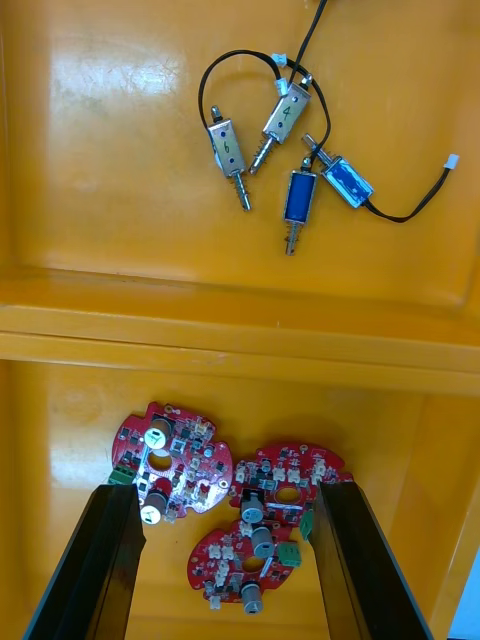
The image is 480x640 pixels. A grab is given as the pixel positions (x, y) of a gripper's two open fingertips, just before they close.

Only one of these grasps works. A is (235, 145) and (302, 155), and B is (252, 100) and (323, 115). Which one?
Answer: B

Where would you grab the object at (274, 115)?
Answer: [[245, 110], [323, 116]]

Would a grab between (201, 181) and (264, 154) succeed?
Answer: Yes

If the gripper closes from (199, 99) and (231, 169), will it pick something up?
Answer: No

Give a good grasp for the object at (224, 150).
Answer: [[204, 180], [261, 158]]

